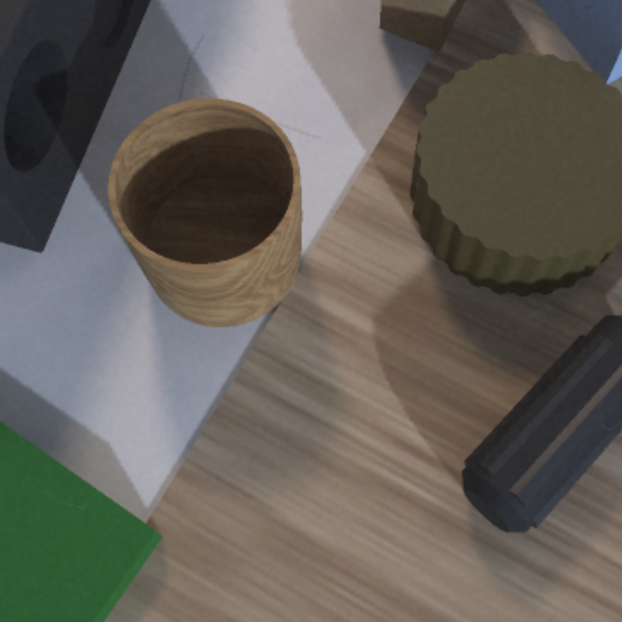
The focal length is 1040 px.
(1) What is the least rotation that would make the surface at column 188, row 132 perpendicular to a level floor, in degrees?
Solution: 1 degree.
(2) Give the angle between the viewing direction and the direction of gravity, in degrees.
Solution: 19 degrees.
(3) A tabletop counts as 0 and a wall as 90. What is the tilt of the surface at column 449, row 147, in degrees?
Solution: 0 degrees.
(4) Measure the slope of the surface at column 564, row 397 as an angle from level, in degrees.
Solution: 7 degrees.
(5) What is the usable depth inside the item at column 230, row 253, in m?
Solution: 0.036m.
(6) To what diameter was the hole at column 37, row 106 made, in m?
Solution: 0.032m.
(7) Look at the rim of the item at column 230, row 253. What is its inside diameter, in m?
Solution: 0.040m.
